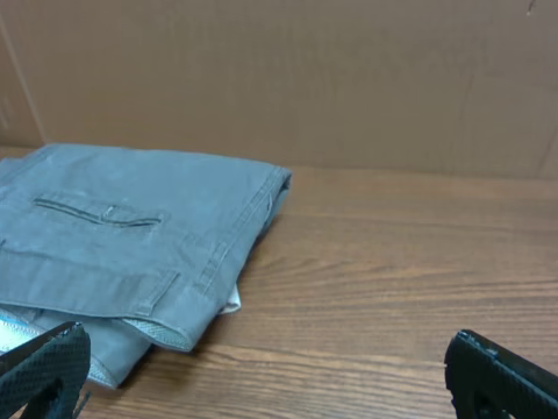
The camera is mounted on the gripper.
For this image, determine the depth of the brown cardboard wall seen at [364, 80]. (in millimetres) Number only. 534
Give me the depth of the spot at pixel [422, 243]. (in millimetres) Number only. 433
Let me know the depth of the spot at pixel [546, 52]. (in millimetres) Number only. 502
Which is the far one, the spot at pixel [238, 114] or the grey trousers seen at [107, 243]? spot at pixel [238, 114]
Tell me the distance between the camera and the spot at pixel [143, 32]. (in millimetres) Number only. 513
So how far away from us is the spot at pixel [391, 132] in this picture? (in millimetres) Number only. 573
